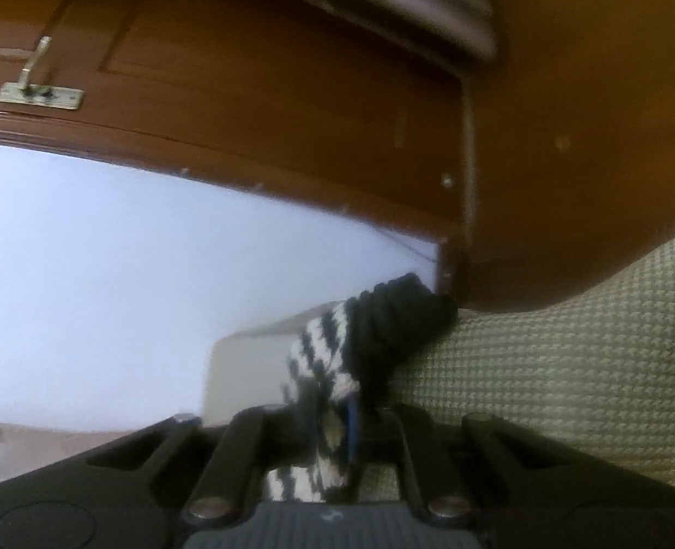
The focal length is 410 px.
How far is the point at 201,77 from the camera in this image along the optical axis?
0.59 m

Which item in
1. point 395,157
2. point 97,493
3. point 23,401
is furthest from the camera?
point 395,157

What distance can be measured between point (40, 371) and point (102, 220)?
235 mm

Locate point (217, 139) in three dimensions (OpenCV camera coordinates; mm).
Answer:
(-188, -214, 598)

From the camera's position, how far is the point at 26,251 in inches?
18.01

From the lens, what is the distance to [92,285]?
0.49 meters

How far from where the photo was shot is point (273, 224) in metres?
0.62

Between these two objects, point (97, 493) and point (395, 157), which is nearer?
point (97, 493)

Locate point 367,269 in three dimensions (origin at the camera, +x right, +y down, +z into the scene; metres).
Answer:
(0.051, -0.009, 0.688)

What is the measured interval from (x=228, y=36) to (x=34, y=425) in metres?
0.71

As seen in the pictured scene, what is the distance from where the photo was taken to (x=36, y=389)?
17.22 inches

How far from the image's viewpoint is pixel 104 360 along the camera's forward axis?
0.49 m

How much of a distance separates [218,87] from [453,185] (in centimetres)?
50.3

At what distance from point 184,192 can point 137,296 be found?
0.17 meters

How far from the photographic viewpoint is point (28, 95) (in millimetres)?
469

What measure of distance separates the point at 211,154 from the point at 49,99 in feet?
0.99

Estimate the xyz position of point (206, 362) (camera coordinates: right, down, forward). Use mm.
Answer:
(-188, 124, 552)

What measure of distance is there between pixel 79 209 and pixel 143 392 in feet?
0.92

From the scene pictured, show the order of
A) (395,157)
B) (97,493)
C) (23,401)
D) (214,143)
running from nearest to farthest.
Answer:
(97,493), (23,401), (214,143), (395,157)

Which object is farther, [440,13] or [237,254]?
[440,13]

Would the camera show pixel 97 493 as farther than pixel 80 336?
No

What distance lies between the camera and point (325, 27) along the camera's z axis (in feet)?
2.33

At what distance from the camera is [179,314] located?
54.1 cm
